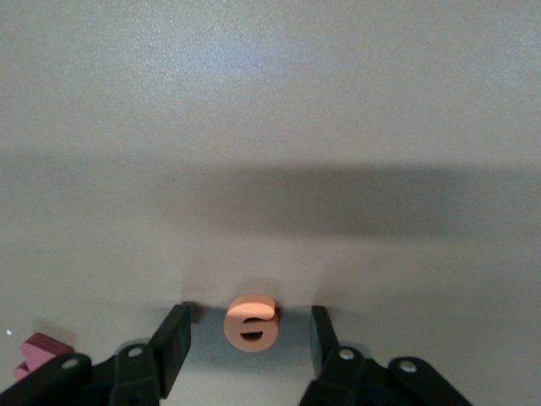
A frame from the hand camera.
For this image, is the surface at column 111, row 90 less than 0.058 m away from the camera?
no
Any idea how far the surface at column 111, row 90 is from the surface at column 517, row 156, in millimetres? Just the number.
168
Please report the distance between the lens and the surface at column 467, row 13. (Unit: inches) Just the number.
4.7
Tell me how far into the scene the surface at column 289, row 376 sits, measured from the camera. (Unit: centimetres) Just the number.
16.2
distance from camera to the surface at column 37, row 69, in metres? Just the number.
0.135
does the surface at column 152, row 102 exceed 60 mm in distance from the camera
yes
